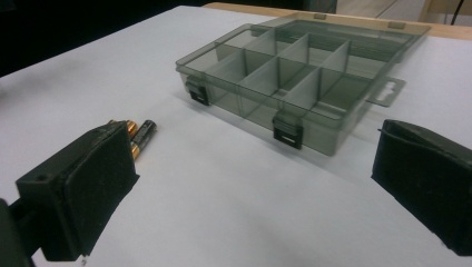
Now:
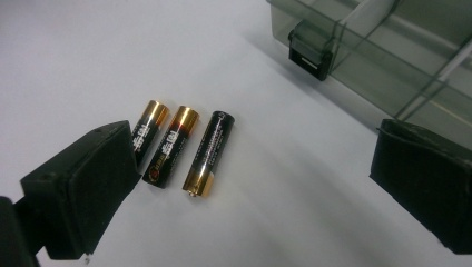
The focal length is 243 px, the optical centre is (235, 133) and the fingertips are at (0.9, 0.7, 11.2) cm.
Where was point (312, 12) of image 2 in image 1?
[194, 71]
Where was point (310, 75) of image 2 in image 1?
[202, 105]
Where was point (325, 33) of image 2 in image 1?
[198, 78]
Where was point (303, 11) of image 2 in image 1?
[191, 71]
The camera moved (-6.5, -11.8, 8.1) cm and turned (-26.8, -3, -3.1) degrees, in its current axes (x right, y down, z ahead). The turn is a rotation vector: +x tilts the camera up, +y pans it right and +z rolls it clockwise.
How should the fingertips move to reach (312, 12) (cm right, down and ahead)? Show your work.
Same point in image 1: (194, 71)
Lens distortion: small
With the camera's turn undone = (194, 71) rotated by (26.8, 3, 3.1) degrees = (205, -80)
Parallax in x = 205 − 312 = -107 px
Pixels from centre = 205 − 235 = -30 px
Depth = (focal length × move right − pixels from centre × move ahead) / parallax = (243 × (-6.5) − (-30) × 8.1) / (-107) = (-1579.5 − (-243)) / (-107) = -1336.5 / (-107) = 12.5 cm
Right of the camera = (x − centre x) × depth / focal length = (312 − 235) × 12.5 / 243 = 4.0 cm
Down from the camera = (y − centre y) × depth / focal length = (12 − 133) × 12.5 / 243 = -6.2 cm
From the fingertips = (right, down, depth) − fingertips = (4.0, -6.2, 12.5) − (0.9, 0.7, 11.2) = (3.1, -6.9, 1.3) cm
Would closing now pinch that exact spot? no
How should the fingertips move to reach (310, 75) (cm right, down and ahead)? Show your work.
Same point in image 1: (202, 105)
Lens distortion: small
With the camera's turn undone = (202, 105) rotated by (26.8, 3, 3.1) degrees = (215, -28)
Parallax in y = -28 − 75 = -103 px
Pixels from centre = -28 − 133 = -161 px
Depth = (focal length × move down − pixels from centre × move ahead) / parallax = (243 × (-11.8) − (-161) × 8.1) / (-103) = (-2867.4 − (-1304.1)) / (-103) = -1563.3 / (-103) = 15.2 cm
Right of the camera = (x − centre x) × depth / focal length = (310 − 235) × 15.2 / 243 = 4.7 cm
Down from the camera = (y − centre y) × depth / focal length = (75 − 133) × 15.2 / 243 = -3.6 cm
From the fingertips = (right, down, depth) − fingertips = (4.7, -3.6, 15.2) − (0.9, 0.7, 11.2) = (3.8, -4.3, 4.0) cm
Would closing now pinch that exact spot? no
